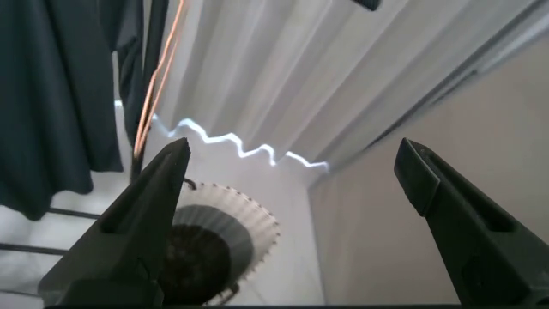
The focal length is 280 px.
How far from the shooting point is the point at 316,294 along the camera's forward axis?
4.245 ft

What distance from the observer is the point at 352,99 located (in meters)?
1.335

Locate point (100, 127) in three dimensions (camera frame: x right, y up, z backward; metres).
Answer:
(-0.418, 0.064, -0.666)

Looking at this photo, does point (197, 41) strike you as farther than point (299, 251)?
No

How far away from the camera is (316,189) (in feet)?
5.069

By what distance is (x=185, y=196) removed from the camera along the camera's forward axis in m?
0.908

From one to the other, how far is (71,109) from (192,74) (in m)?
0.643

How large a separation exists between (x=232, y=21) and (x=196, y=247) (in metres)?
0.865

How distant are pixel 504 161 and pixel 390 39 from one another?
594 millimetres

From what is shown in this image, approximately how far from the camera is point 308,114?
4.634 ft

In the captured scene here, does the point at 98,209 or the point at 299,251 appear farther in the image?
the point at 299,251

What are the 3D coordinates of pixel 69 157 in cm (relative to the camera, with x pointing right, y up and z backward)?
(-49.4, -0.9, -66.1)

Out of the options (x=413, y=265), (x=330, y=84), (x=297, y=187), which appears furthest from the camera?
(x=297, y=187)

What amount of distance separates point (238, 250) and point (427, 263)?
0.661 metres

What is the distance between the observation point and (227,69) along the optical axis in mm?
1183

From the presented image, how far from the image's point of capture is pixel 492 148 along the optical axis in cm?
86.5

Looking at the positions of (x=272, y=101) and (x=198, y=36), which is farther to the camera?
(x=272, y=101)

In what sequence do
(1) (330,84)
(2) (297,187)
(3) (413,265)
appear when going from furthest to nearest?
(2) (297,187) > (1) (330,84) > (3) (413,265)

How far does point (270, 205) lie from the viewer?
4.791 ft

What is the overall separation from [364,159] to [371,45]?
1.636ft

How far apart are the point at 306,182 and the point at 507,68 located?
1.041 metres

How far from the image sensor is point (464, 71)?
3.543ft

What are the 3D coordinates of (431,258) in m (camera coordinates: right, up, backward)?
(0.540, -0.356, -0.926)
